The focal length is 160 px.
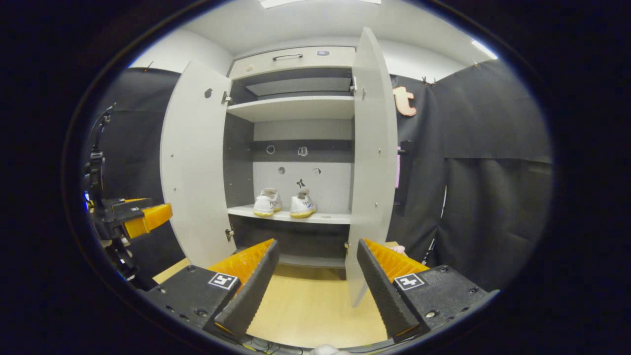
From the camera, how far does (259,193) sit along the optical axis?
783 millimetres

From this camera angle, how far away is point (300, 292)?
17.99 inches

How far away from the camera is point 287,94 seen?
2.289 ft

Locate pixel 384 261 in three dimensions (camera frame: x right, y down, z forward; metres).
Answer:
(0.053, 0.071, 0.102)

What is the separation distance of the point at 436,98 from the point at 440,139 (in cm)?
42.3

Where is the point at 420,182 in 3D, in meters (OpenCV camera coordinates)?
(0.707, 0.005, 0.915)

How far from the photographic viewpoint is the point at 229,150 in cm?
54.5

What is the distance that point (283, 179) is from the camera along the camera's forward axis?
76.6cm

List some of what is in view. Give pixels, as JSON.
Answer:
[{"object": "light wooden floor", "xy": [305, 305]}]

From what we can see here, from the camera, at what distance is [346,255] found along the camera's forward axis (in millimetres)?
508

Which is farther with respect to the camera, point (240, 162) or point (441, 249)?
point (441, 249)

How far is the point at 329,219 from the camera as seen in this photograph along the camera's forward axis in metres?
0.481

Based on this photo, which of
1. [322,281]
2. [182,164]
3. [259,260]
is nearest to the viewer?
[259,260]

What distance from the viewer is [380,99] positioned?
0.210 meters

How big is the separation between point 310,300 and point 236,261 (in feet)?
1.713

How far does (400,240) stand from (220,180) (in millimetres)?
1201

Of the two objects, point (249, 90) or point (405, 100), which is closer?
point (249, 90)

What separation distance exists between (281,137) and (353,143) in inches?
13.65
